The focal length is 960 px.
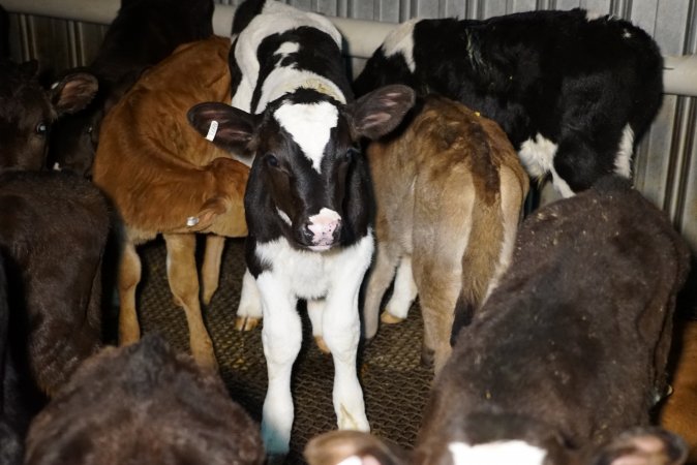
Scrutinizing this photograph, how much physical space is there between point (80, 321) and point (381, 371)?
2.00 m

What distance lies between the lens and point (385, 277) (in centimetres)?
580

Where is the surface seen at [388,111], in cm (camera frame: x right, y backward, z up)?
(20, -485, 61)

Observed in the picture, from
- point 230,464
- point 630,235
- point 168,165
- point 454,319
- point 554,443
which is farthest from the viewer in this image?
point 168,165

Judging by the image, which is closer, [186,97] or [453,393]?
[453,393]

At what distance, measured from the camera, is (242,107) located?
5.95 metres

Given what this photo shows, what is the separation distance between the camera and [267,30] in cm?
595

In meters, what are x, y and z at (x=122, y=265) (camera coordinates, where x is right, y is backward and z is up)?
(-1.33, -5.63, -0.19)

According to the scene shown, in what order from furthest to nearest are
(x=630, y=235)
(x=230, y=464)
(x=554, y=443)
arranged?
(x=630, y=235), (x=554, y=443), (x=230, y=464)

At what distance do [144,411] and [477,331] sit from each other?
1600 millimetres

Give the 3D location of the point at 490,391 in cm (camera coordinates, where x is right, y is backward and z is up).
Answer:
(46, -312, -52)

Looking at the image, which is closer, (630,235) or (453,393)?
(453,393)

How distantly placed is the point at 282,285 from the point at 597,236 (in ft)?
5.29

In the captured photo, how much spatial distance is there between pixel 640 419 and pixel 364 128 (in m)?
2.01

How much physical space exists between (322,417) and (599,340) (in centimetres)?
212

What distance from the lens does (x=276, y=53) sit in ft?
18.3

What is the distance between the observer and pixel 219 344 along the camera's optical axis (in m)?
6.00

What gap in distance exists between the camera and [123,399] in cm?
241

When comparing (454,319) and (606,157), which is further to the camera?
(606,157)

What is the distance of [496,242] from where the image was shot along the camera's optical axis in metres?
4.77

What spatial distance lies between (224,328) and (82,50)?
13.5 ft

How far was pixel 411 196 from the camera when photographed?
5.22 m

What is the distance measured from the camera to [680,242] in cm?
420
